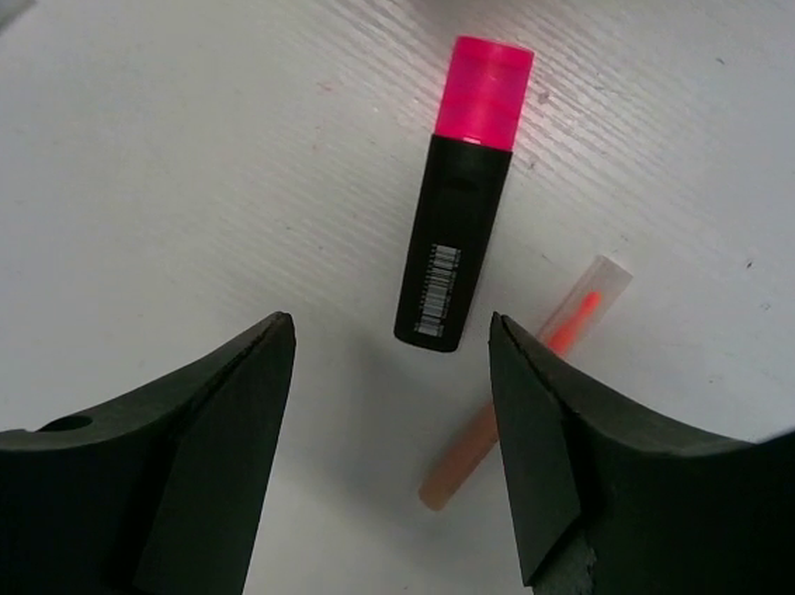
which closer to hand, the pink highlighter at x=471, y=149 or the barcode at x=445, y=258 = the barcode
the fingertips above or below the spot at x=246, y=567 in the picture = above
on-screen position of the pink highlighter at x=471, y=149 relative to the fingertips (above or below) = above
